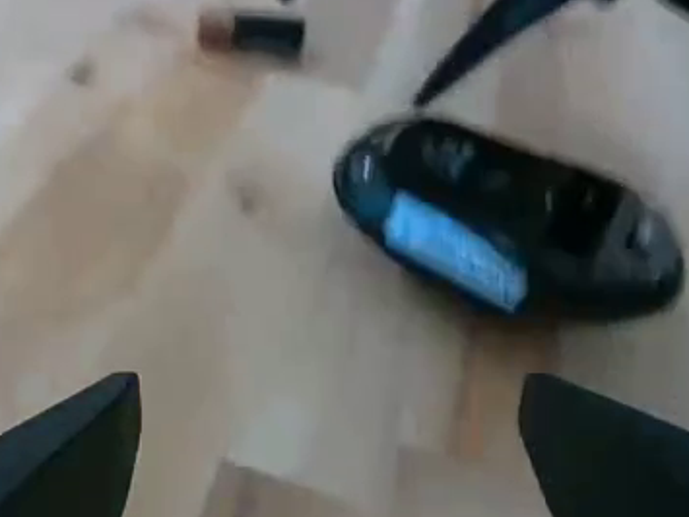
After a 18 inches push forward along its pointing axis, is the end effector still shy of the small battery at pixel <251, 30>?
No
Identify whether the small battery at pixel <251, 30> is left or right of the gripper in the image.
left
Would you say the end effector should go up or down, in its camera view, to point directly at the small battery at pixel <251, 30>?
up
